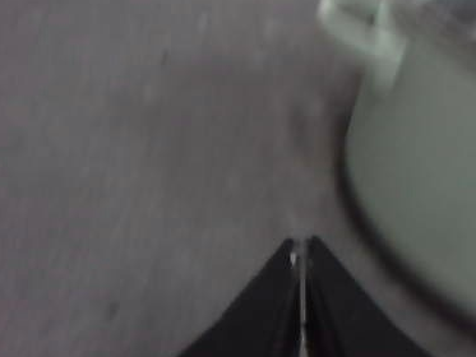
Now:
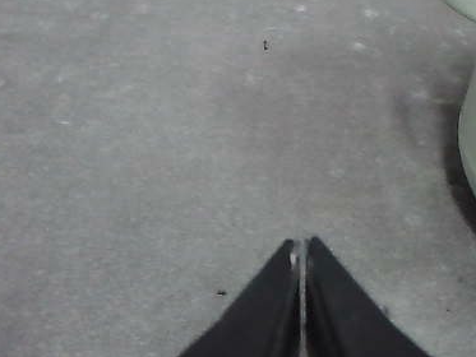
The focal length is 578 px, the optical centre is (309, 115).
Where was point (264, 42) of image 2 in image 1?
[164, 54]
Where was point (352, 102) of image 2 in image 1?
[251, 115]
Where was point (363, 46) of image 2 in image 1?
[260, 60]
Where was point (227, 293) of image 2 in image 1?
[127, 304]
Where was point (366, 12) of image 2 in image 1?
[266, 25]
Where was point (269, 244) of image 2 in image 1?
[170, 254]
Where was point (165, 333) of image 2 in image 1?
[65, 345]
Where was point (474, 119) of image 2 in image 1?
[359, 134]
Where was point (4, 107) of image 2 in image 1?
out of view
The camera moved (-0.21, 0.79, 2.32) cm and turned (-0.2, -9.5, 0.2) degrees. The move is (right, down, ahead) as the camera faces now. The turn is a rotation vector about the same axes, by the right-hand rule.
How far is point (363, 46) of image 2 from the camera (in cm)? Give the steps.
Same point in image 1: (260, 60)
Lens distortion: small
With the camera's turn undone = (260, 60) rotated by (0.2, 9.5, -0.2) degrees = (356, 58)
Parallax in y = 58 - 46 = 12 px
Pixels from centre = 58 - 115 = -57 px
Depth = (focal length × move down - pixels from centre × move ahead) / parallax = (578 × 0.79 - (-57) × 2.32) / 12 = (456.62 - (-132.24)) / 12 = 588.86 / 12 = 49.1 cm
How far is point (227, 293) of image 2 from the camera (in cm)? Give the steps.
Same point in image 1: (127, 304)
Lens distortion: small
With the camera's turn undone = (127, 304) rotated by (0.2, 9.5, -0.2) degrees = (229, 295)
Parallax in x = 229 - 227 = 2 px, too small to triangulate
Depth by eye ≈ 25.9 cm
